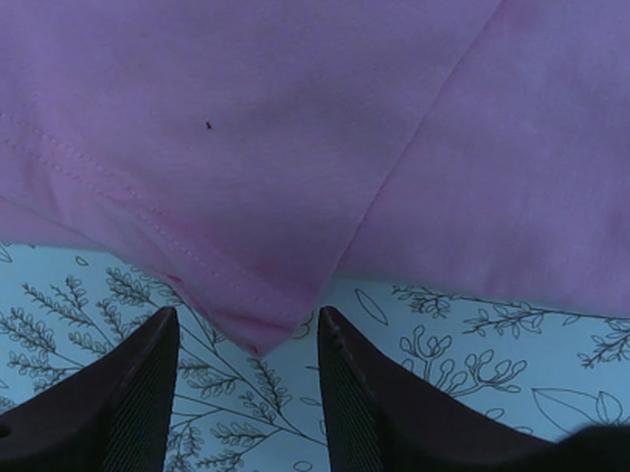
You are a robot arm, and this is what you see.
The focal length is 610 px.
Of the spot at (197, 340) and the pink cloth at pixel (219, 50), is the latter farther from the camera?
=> No
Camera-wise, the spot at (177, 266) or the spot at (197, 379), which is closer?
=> spot at (177, 266)
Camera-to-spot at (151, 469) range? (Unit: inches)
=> 4.1
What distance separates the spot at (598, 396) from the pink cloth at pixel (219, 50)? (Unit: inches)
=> 5.5
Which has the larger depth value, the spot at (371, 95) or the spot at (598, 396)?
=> spot at (598, 396)
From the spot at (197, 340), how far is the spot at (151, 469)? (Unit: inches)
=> 3.3
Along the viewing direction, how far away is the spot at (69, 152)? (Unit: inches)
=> 6.4
